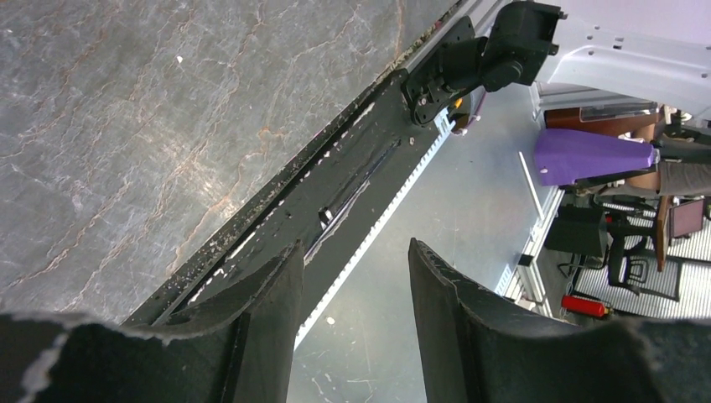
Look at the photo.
**Question:** How far off is the spot at column 242, row 177 from whoever took this picture? (Unit: cm) Answer in JSON.
**Answer:** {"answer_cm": 32.5}

**Question:** How far off is the spot at column 470, row 195 from whoever took this picture? (Unit: cm) Answer in JSON.
**Answer:** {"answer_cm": 60.8}

**Question:** How far off is the spot at column 90, row 177 from whoever took this picture? (Unit: cm) Answer in JSON.
**Answer:** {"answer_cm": 24.7}

**Question:** How far off is the spot at column 143, row 37 from whoever took this picture? (Unit: cm) Answer in JSON.
**Answer:** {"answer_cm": 26.2}

**Question:** How far off is the spot at column 308, row 289 from whoever took this picture? (Unit: cm) Answer in JSON.
**Answer:** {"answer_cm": 38.3}

**Question:** How far off is the spot at column 321, row 232 from whoever took this picture? (Unit: cm) Answer in JSON.
**Answer:** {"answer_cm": 39.2}

**Question:** What's the z-distance of the spot at column 127, row 336 from the camera? (Unit: cm) Answer in JSON.
**Answer:** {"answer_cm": 4.0}

